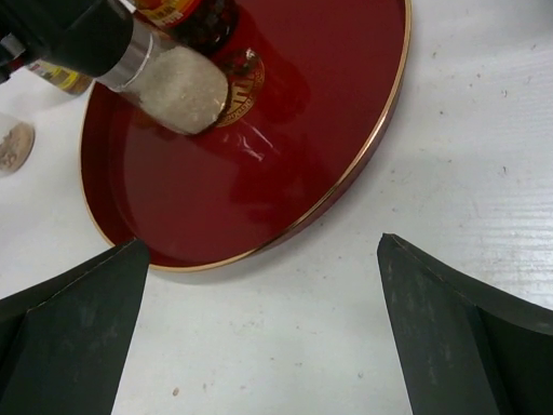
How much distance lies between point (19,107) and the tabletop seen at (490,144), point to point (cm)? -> Straight line: 54.5 cm.
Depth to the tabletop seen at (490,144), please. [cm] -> I'd estimate 22.4 cm.
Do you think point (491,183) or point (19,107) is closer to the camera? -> The closer one is point (491,183).
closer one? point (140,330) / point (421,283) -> It looks like point (421,283) is nearer.
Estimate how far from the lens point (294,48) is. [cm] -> 31.1 cm.
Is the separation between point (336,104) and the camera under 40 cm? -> yes
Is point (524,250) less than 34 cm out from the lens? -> yes
